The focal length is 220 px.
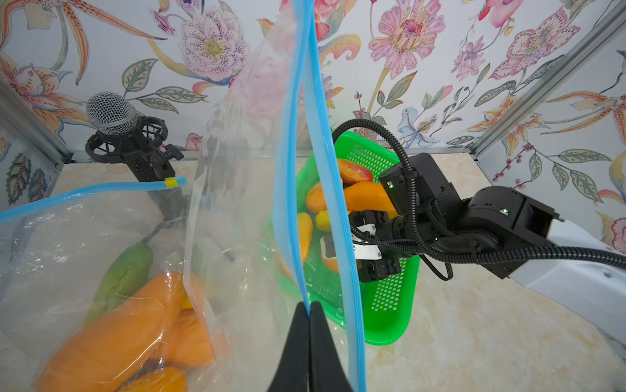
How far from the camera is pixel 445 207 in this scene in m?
0.260

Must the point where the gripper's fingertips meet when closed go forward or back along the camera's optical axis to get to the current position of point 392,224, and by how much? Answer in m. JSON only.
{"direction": "forward", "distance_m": 0.214}

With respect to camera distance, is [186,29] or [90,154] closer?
[90,154]

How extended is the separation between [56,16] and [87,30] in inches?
1.31

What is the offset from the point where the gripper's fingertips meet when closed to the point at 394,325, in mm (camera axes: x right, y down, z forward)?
(127, 139, 235)

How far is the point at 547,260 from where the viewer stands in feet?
0.656

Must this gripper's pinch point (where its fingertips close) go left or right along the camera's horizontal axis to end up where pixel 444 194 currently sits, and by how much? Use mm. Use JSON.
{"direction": "right", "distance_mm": 163}

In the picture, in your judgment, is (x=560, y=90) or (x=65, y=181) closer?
(x=65, y=181)

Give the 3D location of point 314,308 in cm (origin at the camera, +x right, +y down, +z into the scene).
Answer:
(0.2, 4.4, 8.8)

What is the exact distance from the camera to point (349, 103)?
1.774 ft

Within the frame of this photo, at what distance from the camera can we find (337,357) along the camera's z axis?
0.066m

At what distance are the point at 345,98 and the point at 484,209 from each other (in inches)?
15.17

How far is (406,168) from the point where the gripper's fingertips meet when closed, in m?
0.203

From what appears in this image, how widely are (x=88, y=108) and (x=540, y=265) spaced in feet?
1.690

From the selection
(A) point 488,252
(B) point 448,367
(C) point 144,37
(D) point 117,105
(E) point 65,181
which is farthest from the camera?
(E) point 65,181

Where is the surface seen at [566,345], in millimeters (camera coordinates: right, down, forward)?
(543, 305, 464)

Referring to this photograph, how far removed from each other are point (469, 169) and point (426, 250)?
0.599 metres

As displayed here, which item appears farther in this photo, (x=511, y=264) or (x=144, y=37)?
(x=144, y=37)

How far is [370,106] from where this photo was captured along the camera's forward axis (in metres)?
0.563

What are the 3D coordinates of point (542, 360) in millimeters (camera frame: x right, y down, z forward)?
(464, 316, 436)

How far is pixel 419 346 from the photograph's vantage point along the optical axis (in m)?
0.406

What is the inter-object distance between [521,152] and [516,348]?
1.769 ft

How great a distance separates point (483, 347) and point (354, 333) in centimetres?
51.0

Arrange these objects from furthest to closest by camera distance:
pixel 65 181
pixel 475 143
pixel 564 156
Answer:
pixel 475 143 → pixel 564 156 → pixel 65 181

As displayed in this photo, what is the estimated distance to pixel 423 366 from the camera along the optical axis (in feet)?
1.282

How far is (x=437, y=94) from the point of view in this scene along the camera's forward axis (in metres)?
0.579

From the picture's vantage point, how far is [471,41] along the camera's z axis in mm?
479
